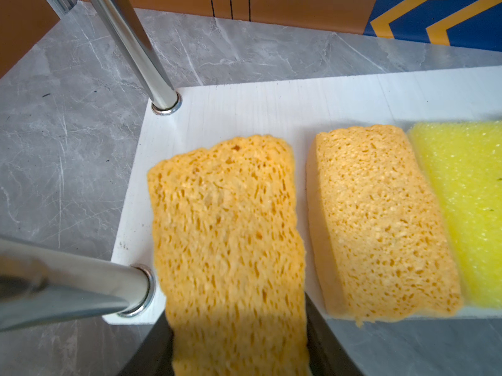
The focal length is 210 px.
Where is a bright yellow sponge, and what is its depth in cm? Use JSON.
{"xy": [488, 163], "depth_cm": 14.3}
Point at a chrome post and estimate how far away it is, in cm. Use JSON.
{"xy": [136, 58], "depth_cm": 16.3}
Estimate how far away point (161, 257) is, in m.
0.073
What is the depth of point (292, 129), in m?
0.191
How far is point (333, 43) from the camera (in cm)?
33.6
